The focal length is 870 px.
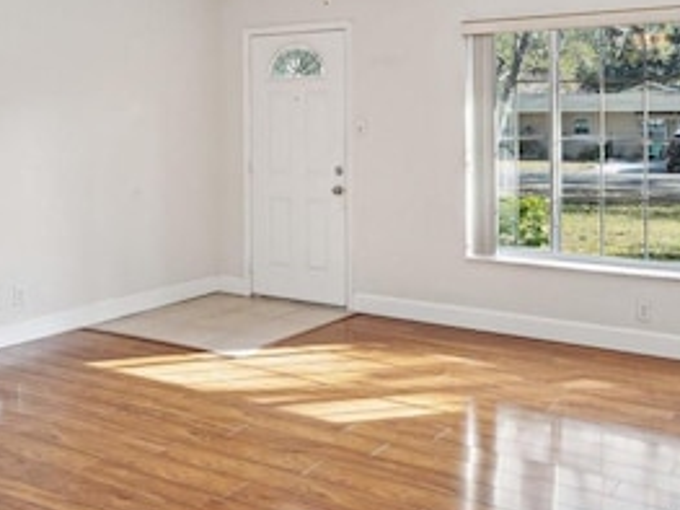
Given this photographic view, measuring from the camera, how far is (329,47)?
6.01 meters

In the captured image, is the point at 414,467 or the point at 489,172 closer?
the point at 414,467

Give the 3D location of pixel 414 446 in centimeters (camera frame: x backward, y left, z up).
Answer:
(-373, -32, -77)

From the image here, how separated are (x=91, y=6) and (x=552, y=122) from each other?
304 centimetres

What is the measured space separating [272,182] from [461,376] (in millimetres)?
2494

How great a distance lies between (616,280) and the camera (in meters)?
4.95

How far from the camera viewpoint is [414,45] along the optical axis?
5547 millimetres

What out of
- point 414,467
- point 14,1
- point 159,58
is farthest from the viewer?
point 159,58

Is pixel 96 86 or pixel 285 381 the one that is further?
pixel 96 86

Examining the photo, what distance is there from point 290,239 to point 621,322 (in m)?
2.53

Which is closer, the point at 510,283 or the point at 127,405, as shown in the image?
the point at 127,405

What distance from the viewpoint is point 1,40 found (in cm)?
518

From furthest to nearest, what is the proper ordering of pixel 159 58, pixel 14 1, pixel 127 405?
pixel 159 58, pixel 14 1, pixel 127 405

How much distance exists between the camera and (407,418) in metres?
4.07

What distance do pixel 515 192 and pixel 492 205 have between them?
170 mm

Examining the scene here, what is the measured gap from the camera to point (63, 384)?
187 inches

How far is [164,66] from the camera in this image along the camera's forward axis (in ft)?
20.3

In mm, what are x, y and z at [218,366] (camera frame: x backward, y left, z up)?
(-4992, 643, -581)

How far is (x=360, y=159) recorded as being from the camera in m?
5.97

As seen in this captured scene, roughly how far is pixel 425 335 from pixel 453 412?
1.42 m

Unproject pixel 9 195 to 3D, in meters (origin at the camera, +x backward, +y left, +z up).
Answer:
(-5.38, 1.93, 0.38)

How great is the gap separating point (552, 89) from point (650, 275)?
49.9 inches

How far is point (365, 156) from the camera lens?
5.94 meters
